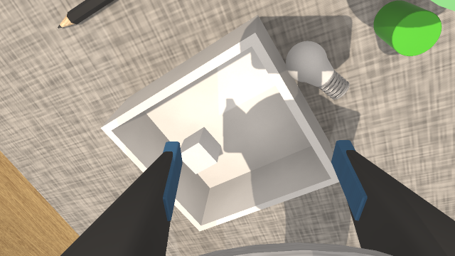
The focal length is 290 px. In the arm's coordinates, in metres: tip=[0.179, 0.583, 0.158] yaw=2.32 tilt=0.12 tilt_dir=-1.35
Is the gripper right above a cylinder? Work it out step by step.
Cylinder: pixel (407, 28)
Where the gripper would land: (261, 58)
Gap right in the image ≈ 0.084 m
Gap up in the image ≈ 0.031 m
Image right, in the arm's axes = (cos(yaw), sin(yaw)) = (cos(2.32), sin(2.32)) = (-0.681, 0.732)
Image up, in the arm's axes = (-sin(yaw), cos(yaw)) = (-0.732, -0.681)
Move = gap right × image right + gap up × image up = 0.084 × (-0.681, 0.732) + 0.031 × (-0.732, -0.681) = (-0.080, 0.040) m
New position = tip + move = (0.179, 0.583) + (-0.080, 0.040) = (0.099, 0.623) m
Length of the move = √((-0.080)² + 0.040²) = 0.089 m
Lined up (within 0.02 m)? 0.089 ≥ 0.02, so no
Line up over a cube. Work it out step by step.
Cube: pixel (200, 151)
Where the gripper would land: (261, 58)
Gap right in the image ≈ -0.048 m
Gap up in the image ≈ -0.073 m
Image right, in the arm's axes = (cos(yaw), sin(yaw)) = (cos(2.32), sin(2.32)) = (-0.681, 0.732)
Image up, in the arm's axes = (-sin(yaw), cos(yaw)) = (-0.732, -0.681)
Move = gap right × image right + gap up × image up = -0.048 × (-0.681, 0.732) + (-0.073) × (-0.732, -0.681) = (0.086, 0.015) m
New position = tip + move = (0.179, 0.583) + (0.086, 0.015) = (0.265, 0.598) m
Length of the move = √(0.086² + 0.015²) = 0.087 m
Lined up already (within 0.02 m)? 0.087 ≥ 0.02, so no
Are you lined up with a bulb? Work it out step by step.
Bulb: pixel (315, 69)
Where the gripper would land: (261, 58)
Gap right in the image ≈ 0.036 m
Gap up in the image ≈ 0.002 m
Image right, in the arm's axes = (cos(yaw), sin(yaw)) = (cos(2.32), sin(2.32)) = (-0.681, 0.732)
Image up, in the arm's axes = (-sin(yaw), cos(yaw)) = (-0.732, -0.681)
Move = gap right × image right + gap up × image up = 0.036 × (-0.681, 0.732) + 0.002 × (-0.732, -0.681) = (-0.026, 0.025) m
New position = tip + move = (0.179, 0.583) + (-0.026, 0.025) = (0.153, 0.608) m
Length of the move = √((-0.026)² + 0.025²) = 0.036 m
Lined up (within 0.02 m)? 0.036 ≥ 0.02, so no
